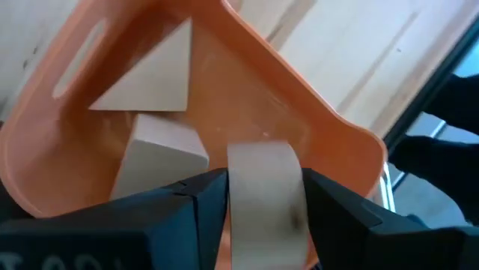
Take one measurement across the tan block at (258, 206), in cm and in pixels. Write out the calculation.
Real size ≈ 2.9 cm
Edges: (230, 208), (306, 205)
Apparent size = √((306 − 230)² + (208 − 205)²) = 76 px
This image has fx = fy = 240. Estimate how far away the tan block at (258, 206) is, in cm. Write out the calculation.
Distance from the camera = focal length × real size ÷ apparent size = 240 × 2.9 ÷ 76 = 9.2 cm
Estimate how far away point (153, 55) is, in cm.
13.0
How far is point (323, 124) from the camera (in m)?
0.159
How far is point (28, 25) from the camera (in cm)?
11.4
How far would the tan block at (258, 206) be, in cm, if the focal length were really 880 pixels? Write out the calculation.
Distance from the camera = focal length × real size ÷ apparent size = 880 × 2.9 ÷ 76 = 33.6 cm
